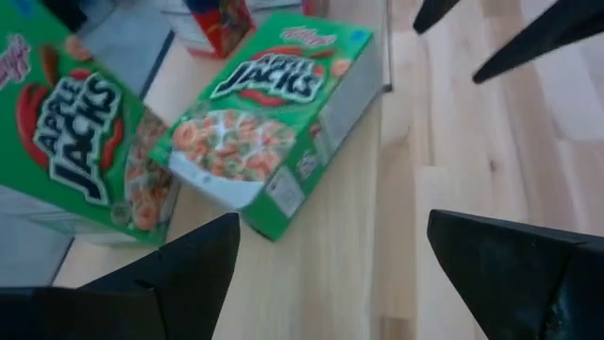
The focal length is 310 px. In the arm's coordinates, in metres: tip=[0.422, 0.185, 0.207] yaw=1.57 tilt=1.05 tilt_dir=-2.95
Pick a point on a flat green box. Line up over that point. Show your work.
Flat green box: at (265, 142)
Spot straight below the gripper: (359, 273)
Gap right in the picture: about -0.030 m
Gap up in the picture: about 0.049 m
Picture right, in the arm's axes = (cos(yaw), sin(yaw)) = (cos(1.57), sin(1.57)) = (0.001, 1.000)
Picture up, in the arm's axes = (-sin(yaw), cos(yaw)) = (-1.000, 0.001)
Move = gap right * picture right + gap up * picture up = -0.030 * (0.001, 1.000) + 0.049 * (-1.000, 0.001) = (-0.049, -0.030) m
New position = tip + move = (0.422, 0.185) + (-0.049, -0.030) = (0.373, 0.155) m
Distance to move = sqrt((-0.049)^2 + (-0.030)^2) = 0.057 m
Already lined up (within 0.02 m)? 0.057 >= 0.02, so no
